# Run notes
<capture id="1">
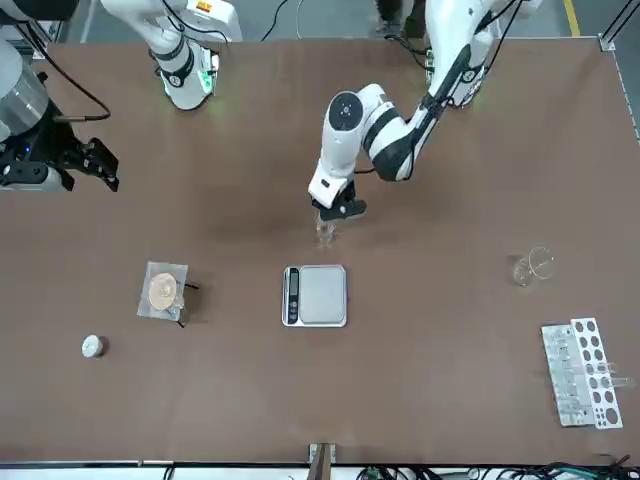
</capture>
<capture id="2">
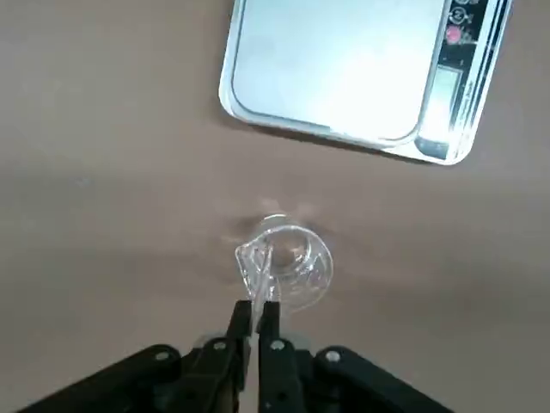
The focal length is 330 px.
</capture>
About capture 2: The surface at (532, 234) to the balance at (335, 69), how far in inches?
About 9.3 inches.
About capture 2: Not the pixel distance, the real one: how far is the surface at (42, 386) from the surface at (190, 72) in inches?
Roughly 11.8 inches in a straight line.
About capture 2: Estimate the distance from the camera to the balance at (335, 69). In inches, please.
The camera is 9.2 inches from the balance at (335, 69).
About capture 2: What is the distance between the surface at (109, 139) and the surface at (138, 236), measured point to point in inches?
About 3.2 inches, straight-line.
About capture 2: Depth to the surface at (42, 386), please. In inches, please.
Around 11.5 inches.
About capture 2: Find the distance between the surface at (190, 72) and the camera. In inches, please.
Roughly 10.3 inches.
